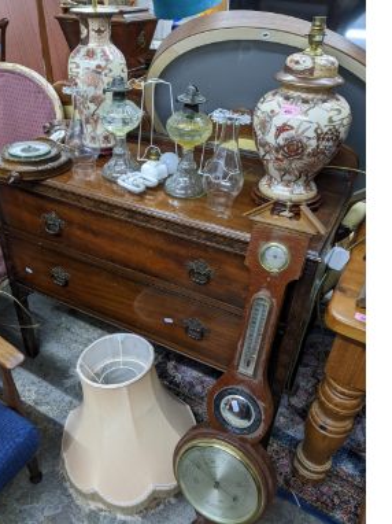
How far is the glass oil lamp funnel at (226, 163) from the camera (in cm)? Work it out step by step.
Opposite edges: (237, 111), (219, 215)
Real span ~ 28.0 cm
Span in pixels = sqrt((237 - 219)**2 + (215 - 111)**2) = 106 px
Focal length ~ 430 px
Distance = focal length * real span / span in pixels = 430 * 28.0 / 106 = 113.6 cm
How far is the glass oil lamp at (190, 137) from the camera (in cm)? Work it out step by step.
Opposite edges: (190, 84), (187, 198)
Real span ~ 28.9 cm
Span in pixels = sqrt((190 - 187)**2 + (198 - 84)**2) = 114 px
Distance = focal length * real span / span in pixels = 430 * 28.9 / 114 = 109.0 cm
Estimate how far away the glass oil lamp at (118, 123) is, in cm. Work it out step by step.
Opposite edges: (115, 78), (119, 177)
Real span ~ 27.3 cm
Span in pixels = sqrt((119 - 115)**2 + (177 - 78)**2) = 99 px
Distance = focal length * real span / span in pixels = 430 * 27.3 / 99 = 118.6 cm
